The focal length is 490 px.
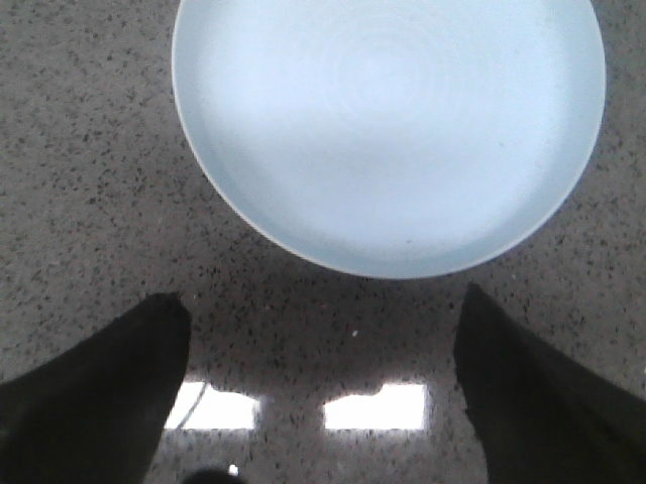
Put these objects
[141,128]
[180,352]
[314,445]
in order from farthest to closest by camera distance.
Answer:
1. [141,128]
2. [314,445]
3. [180,352]

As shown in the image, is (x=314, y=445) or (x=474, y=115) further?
(x=474, y=115)

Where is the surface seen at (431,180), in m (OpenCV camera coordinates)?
(0.049, -0.018, 0.225)

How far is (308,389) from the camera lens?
0.207 m

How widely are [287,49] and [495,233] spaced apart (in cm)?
12.7

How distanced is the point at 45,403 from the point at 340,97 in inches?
7.30

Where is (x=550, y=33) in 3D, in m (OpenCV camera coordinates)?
(0.109, -0.089, 0.239)

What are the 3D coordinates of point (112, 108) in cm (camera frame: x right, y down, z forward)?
(-9.6, -5.1, 22.6)

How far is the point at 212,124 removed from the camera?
217 millimetres

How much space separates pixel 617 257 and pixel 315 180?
139mm

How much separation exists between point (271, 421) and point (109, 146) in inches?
5.47

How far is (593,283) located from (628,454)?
0.174m

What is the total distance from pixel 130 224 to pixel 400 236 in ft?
0.389

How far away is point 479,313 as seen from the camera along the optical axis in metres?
0.112

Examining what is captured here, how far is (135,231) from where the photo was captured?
0.217 m

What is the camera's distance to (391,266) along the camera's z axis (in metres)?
0.210

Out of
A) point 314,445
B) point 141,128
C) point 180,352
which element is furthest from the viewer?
point 141,128

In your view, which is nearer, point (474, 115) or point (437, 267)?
point (437, 267)

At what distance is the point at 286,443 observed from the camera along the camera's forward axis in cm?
20.3

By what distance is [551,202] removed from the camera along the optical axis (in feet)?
0.686

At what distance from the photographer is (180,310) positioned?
11.6 cm

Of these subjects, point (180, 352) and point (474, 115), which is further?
point (474, 115)

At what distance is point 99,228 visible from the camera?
8.51 inches
